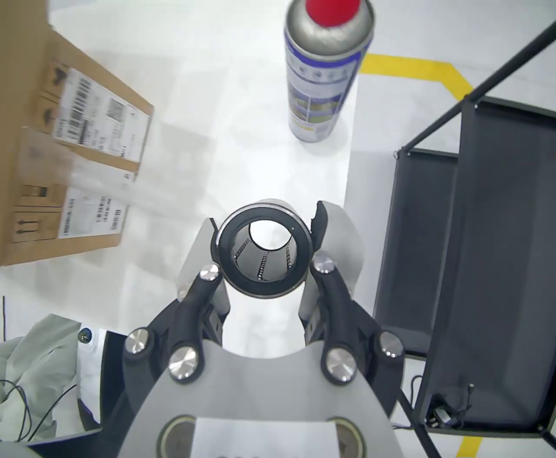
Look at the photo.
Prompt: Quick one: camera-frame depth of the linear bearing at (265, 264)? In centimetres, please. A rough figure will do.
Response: I'd estimate 12 cm.

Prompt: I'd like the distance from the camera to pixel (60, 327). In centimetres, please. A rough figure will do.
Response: Roughly 58 cm from the viewpoint.

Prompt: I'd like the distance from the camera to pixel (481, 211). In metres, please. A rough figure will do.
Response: I'd estimate 0.44 m.

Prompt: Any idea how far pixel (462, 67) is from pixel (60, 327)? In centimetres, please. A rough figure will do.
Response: 181 cm

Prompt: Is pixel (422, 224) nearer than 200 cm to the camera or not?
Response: yes

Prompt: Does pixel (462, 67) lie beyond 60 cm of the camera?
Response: yes

